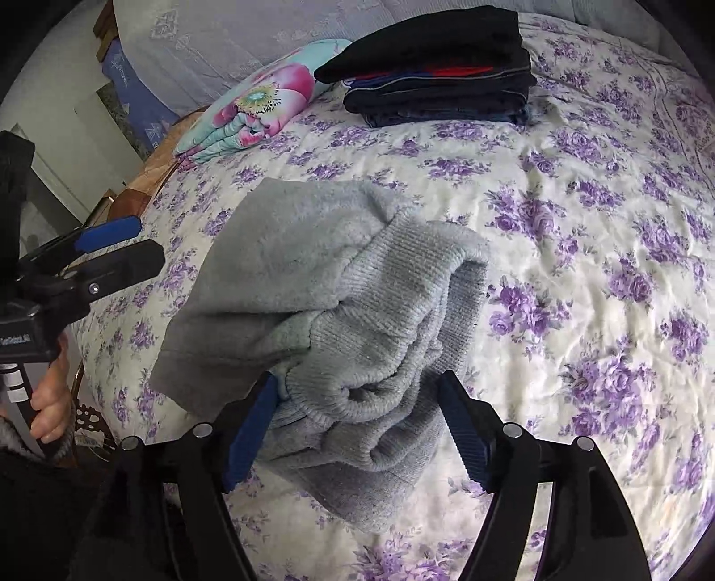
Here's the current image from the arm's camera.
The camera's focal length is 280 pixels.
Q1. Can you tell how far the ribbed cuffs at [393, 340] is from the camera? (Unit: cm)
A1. 10.4

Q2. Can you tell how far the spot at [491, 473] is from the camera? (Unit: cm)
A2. 6.1

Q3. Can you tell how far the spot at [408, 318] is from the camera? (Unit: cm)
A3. 10.2

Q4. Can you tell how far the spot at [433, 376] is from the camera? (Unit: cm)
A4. 11.8

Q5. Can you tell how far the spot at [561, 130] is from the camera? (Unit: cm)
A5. 22.0

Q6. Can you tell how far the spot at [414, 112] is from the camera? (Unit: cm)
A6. 30.6

